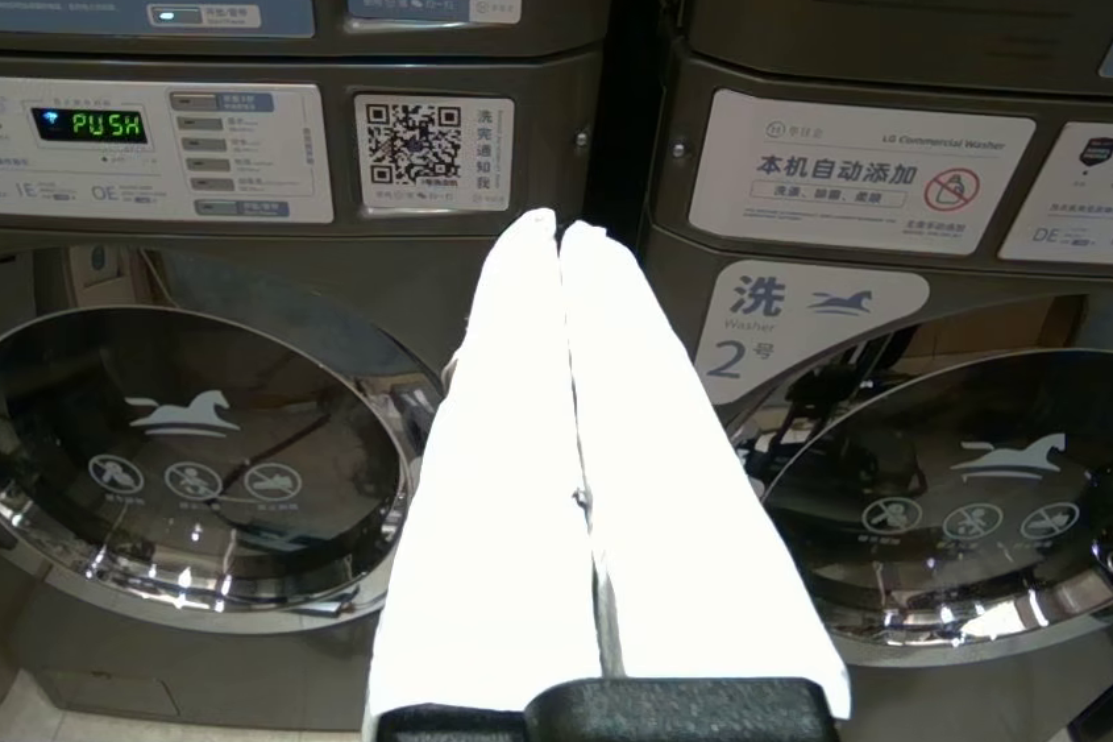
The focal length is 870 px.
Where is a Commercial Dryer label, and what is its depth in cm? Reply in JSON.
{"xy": [850, 175], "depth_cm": 55.6}
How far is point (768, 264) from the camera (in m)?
0.610
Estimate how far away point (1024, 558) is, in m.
0.839
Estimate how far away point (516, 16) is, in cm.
50.6
